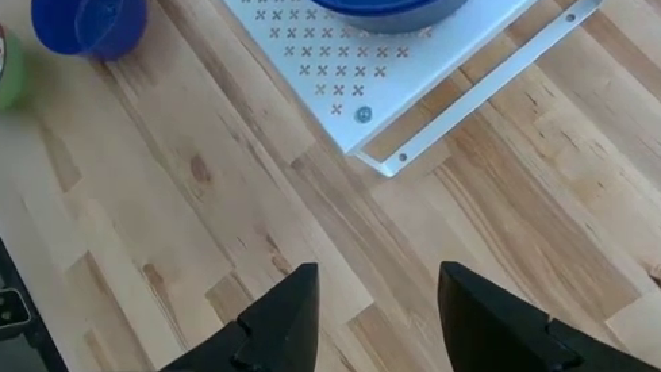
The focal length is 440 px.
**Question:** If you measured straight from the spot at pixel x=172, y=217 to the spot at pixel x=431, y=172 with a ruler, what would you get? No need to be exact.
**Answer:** Between the spot at pixel x=172, y=217 and the spot at pixel x=431, y=172, the distance is 0.26 metres.

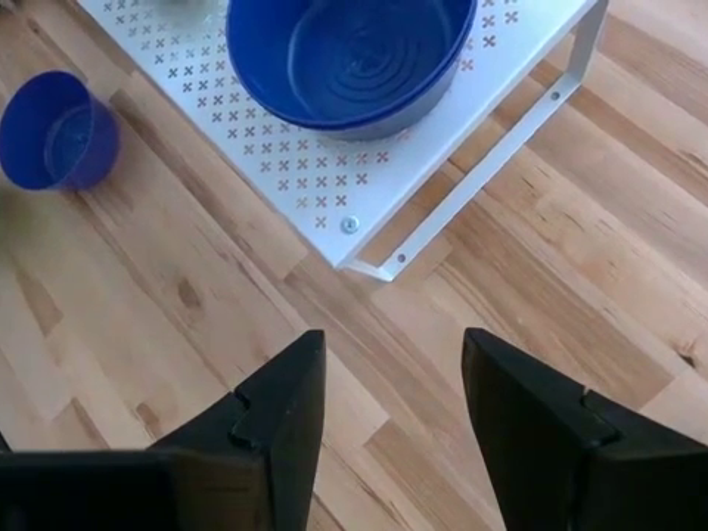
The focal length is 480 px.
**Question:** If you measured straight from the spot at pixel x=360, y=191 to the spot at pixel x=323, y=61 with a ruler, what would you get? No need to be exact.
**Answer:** Between the spot at pixel x=360, y=191 and the spot at pixel x=323, y=61, the distance is 0.07 metres.

